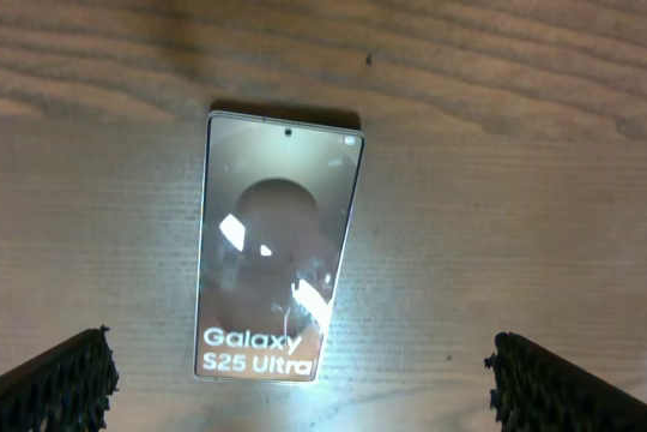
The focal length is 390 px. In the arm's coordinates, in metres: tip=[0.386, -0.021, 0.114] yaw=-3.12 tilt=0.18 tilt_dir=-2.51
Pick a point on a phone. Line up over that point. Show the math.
Phone: pixel (280, 162)
Where the gripper would land: (277, 203)
Error right in the picture ≈ 0.002 m
Error up in the picture ≈ 0.021 m
Picture right, in the arm's axes = (cos(yaw), sin(yaw)) = (cos(-3.12), sin(-3.12)) = (-1.000, -0.022)
Picture up, in the arm's axes = (-sin(yaw), cos(yaw)) = (0.022, -1.000)
Move = error right × picture right + error up × picture up = 0.002 × (-1.000, -0.022) + 0.021 × (0.022, -1.000) = (-0.002, -0.021) m
Target = tip + move = (0.386, -0.021) + (-0.002, -0.021) = (0.384, -0.042) m
Distance to move = √((-0.002)² + (-0.021)²) = 0.021 m
Already lined up (within 0.02 m)? 0.021 ≥ 0.02, so no
